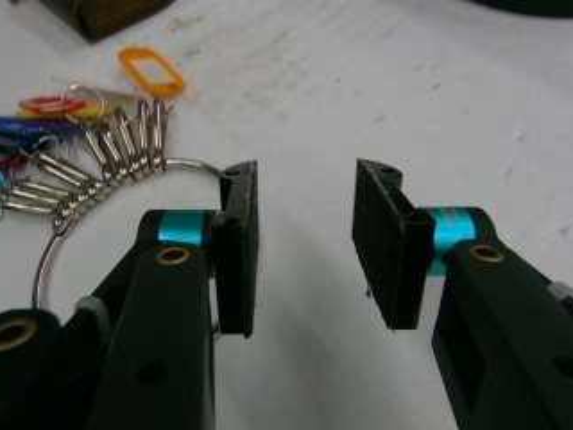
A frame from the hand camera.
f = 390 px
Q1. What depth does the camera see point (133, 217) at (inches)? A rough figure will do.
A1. 6in.

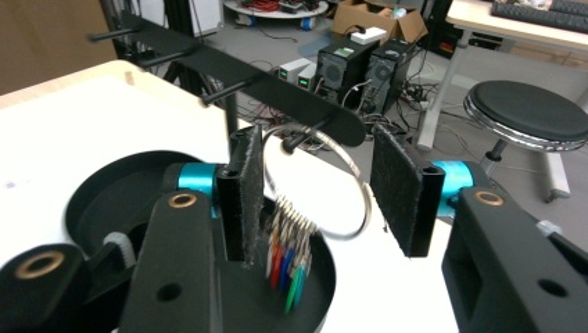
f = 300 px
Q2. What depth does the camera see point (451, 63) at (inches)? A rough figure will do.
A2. 58in.

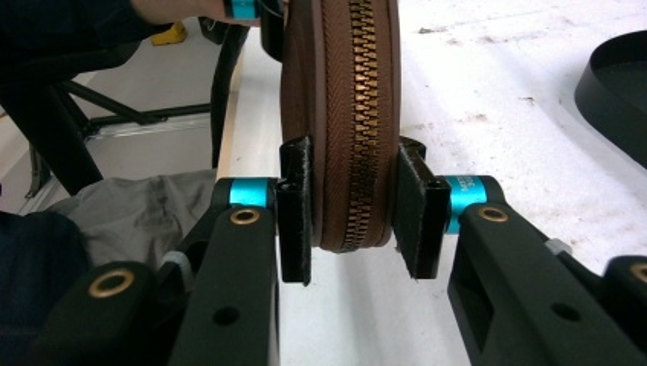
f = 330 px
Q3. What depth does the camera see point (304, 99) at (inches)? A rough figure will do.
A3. 5in.

